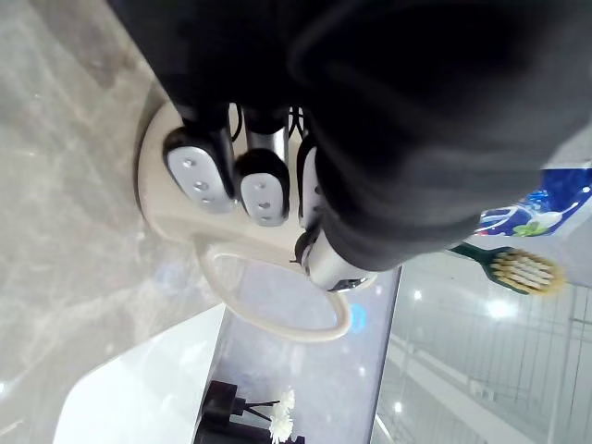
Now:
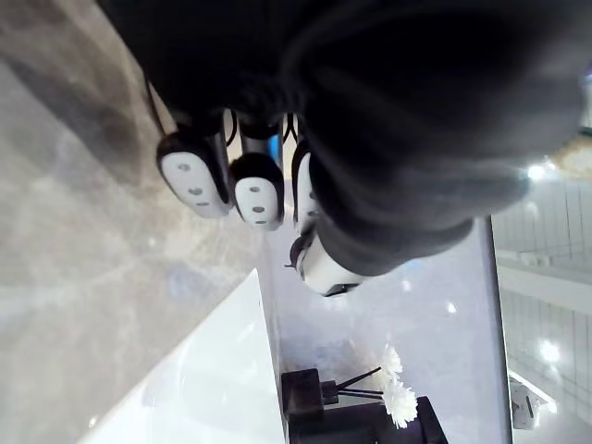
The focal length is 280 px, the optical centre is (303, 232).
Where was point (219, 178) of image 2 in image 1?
on the gripper
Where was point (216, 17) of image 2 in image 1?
on the gripper
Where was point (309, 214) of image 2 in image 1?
moved
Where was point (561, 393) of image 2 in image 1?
out of view
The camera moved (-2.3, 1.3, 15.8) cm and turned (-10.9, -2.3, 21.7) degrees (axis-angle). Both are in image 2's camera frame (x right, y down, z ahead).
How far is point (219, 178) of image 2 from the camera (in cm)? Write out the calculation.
Same point in image 1: it moves with the camera, so can't triangulate
Depth by eye ≈ 10.3 cm
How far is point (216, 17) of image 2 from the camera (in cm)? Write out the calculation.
Same point in image 1: it moves with the camera, so can't triangulate
Depth by eye ≈ 5.1 cm
